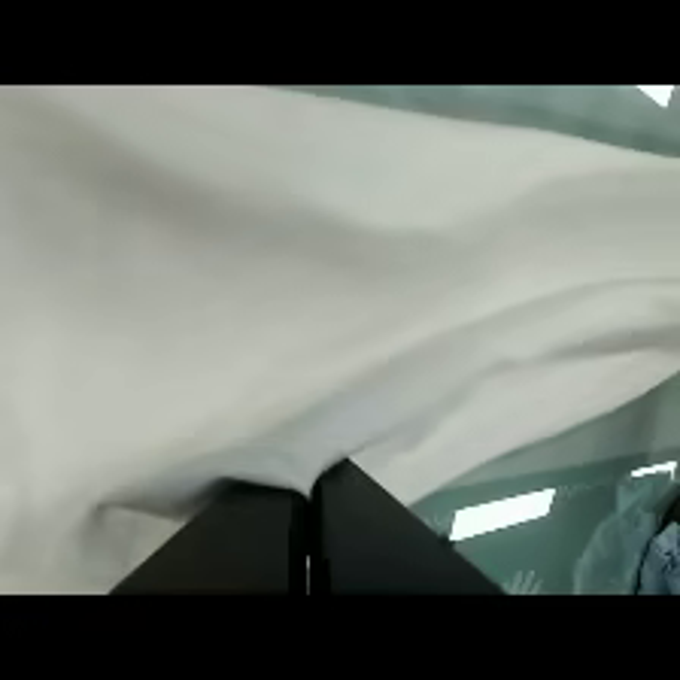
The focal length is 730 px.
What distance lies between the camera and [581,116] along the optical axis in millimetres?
411

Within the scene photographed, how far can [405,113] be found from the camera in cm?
30.4

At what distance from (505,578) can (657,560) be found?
0.30 metres

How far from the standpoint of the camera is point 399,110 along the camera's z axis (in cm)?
30.1

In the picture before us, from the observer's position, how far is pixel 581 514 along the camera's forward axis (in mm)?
564

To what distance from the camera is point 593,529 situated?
0.59 metres

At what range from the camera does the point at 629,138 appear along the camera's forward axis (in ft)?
1.52

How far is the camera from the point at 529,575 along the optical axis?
1.710 feet

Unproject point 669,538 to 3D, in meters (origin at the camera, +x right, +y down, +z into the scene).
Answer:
(0.344, 0.183, 0.712)

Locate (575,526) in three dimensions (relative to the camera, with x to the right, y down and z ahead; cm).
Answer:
(19.9, 13.5, 56.2)

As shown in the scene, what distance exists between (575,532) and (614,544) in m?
0.10

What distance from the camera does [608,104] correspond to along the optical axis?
43.2 centimetres

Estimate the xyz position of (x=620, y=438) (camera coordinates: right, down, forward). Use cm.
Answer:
(24.3, 7.0, 58.3)

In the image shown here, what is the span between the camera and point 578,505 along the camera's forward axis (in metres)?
0.56
